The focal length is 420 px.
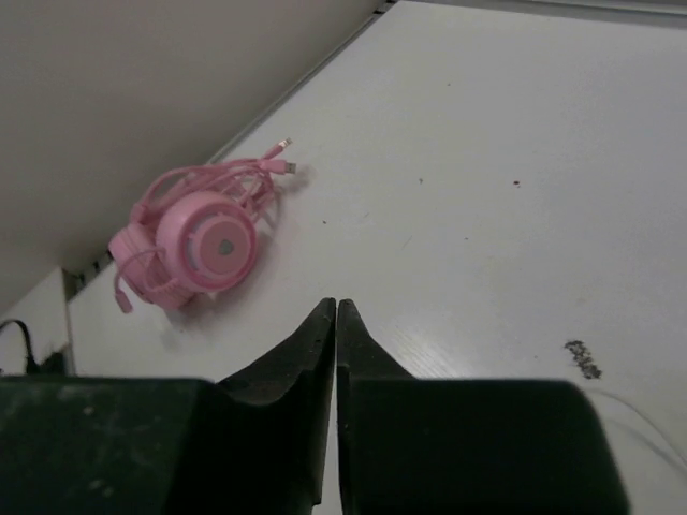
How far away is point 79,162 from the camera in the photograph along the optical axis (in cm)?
62.1

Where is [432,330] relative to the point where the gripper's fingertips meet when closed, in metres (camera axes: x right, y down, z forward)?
(0.068, 0.041, 0.182)

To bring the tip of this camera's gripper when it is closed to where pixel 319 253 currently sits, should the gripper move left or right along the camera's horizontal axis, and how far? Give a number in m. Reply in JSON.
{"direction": "left", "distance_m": 0.029}

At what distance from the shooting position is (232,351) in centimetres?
41.6

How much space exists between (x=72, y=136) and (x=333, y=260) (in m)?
0.458

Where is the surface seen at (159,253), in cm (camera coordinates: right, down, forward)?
(-18.9, -0.1, 40.9)

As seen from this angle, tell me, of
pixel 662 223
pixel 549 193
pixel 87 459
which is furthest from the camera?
pixel 549 193

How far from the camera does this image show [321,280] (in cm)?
41.4

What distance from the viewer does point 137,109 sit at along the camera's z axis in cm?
62.6

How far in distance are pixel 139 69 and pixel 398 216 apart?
1.515 feet

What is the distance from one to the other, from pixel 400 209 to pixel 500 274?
12.6cm

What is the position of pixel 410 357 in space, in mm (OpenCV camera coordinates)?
(45, 80, 327)

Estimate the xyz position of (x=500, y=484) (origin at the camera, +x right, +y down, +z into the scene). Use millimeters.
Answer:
(10, 16, 29)

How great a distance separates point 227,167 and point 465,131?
271 mm

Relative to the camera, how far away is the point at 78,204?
648 mm

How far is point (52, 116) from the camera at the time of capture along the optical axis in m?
0.576

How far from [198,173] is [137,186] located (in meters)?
0.241

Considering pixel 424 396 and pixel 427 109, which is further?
pixel 427 109

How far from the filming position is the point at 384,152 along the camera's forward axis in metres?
0.478

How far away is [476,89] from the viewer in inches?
18.41

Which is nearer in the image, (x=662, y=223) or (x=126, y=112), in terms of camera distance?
(x=662, y=223)

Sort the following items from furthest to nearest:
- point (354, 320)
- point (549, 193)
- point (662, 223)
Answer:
point (549, 193) > point (662, 223) > point (354, 320)

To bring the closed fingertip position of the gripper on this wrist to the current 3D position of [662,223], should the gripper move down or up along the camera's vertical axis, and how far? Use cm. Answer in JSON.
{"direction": "up", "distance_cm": 4.1}

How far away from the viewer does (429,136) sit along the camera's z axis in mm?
458

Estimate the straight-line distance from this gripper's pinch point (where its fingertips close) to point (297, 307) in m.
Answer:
0.266

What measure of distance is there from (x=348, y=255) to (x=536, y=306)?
0.592ft

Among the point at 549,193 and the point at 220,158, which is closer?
the point at 549,193
